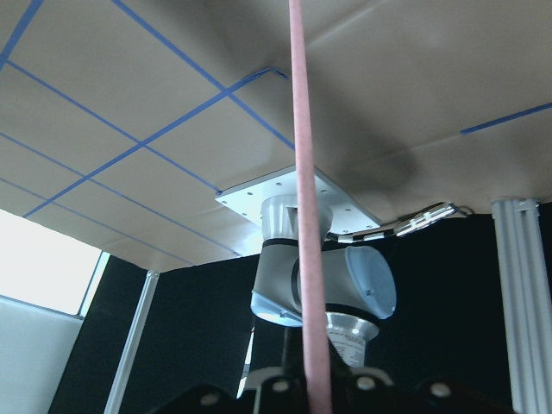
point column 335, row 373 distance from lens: 13.1 centimeters
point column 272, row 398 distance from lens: 10.7 centimeters
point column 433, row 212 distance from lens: 74.7 centimeters
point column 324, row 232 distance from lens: 79.5 centimeters
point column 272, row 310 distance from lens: 70.5 centimeters
